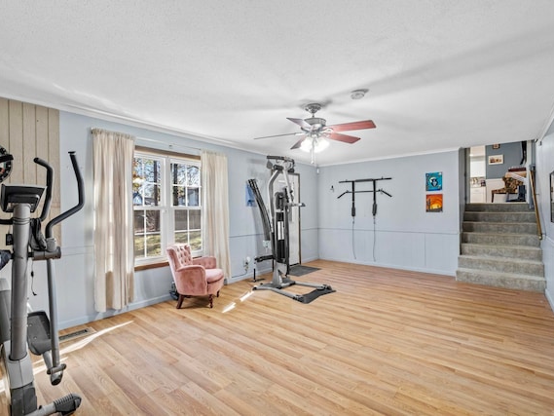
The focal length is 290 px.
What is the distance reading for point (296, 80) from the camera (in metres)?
2.66

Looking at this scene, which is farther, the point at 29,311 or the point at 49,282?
the point at 29,311

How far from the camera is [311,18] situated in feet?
5.91

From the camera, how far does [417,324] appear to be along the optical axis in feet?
11.4

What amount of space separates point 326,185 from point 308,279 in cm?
295

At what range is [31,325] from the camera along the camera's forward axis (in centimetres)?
260

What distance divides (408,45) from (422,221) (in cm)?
494

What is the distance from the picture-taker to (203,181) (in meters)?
4.73

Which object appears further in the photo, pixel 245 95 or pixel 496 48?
pixel 245 95

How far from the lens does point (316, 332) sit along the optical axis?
325 cm

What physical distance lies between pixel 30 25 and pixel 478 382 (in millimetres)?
4115

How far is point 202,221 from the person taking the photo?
4.81 metres

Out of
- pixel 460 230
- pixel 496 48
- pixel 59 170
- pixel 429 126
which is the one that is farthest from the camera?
pixel 460 230

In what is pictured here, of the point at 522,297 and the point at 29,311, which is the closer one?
the point at 29,311

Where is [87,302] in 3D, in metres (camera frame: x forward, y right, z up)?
(3.49, -2.35, -1.17)

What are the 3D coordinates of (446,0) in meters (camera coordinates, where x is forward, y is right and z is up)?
(1.66, 0.97, 1.18)

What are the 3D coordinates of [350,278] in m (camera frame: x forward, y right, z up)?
(5.75, 1.45, -1.40)

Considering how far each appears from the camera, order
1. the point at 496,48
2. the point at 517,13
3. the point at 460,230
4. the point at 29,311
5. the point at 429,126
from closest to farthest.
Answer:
the point at 517,13, the point at 496,48, the point at 29,311, the point at 429,126, the point at 460,230

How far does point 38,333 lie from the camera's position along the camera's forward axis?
2541mm

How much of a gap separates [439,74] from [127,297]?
433 centimetres

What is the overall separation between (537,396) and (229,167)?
4763mm

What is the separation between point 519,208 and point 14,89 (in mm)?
8853

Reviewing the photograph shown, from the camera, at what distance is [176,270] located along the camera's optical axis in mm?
3953
